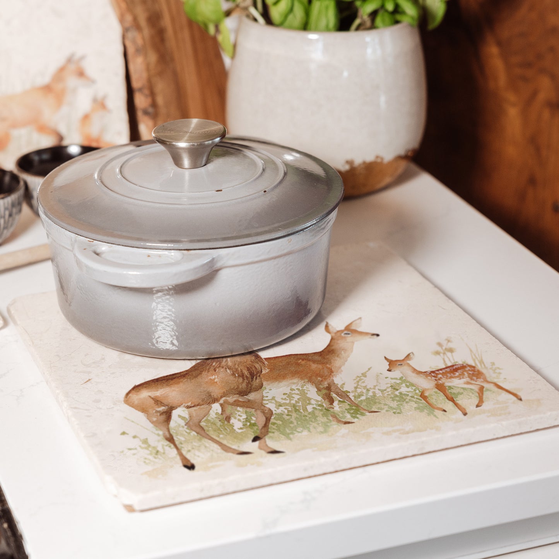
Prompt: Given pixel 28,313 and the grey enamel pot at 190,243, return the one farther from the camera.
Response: pixel 28,313

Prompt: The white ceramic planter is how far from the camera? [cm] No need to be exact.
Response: 89 centimeters

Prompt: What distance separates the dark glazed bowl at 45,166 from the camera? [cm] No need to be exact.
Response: 93 centimeters

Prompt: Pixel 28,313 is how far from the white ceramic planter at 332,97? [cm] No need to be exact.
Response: 33 centimeters

